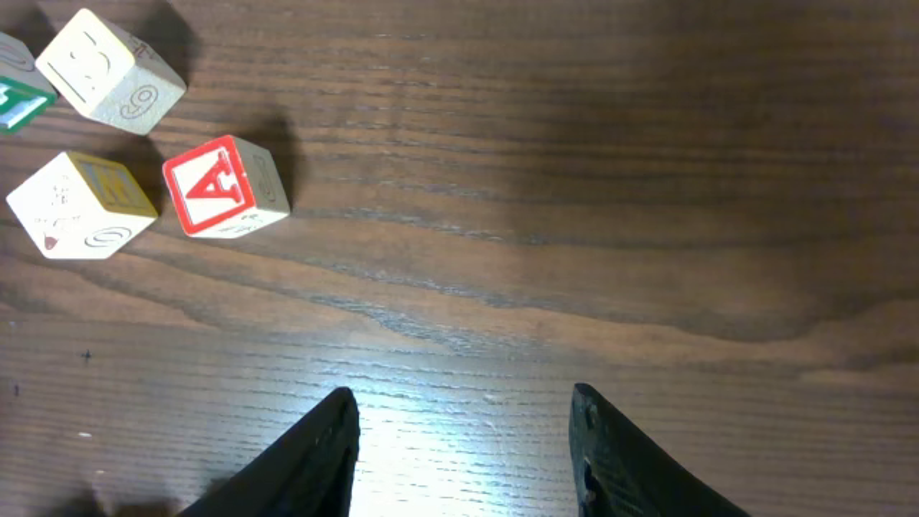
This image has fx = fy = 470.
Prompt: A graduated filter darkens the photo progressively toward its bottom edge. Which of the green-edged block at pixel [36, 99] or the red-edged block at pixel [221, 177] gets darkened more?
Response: the red-edged block

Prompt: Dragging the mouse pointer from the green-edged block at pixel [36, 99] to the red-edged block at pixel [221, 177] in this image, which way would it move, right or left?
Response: right

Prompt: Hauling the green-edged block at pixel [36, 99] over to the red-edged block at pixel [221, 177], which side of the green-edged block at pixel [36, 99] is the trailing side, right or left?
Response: left

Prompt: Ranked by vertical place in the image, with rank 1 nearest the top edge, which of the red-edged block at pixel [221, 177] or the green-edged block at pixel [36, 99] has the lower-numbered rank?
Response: the green-edged block

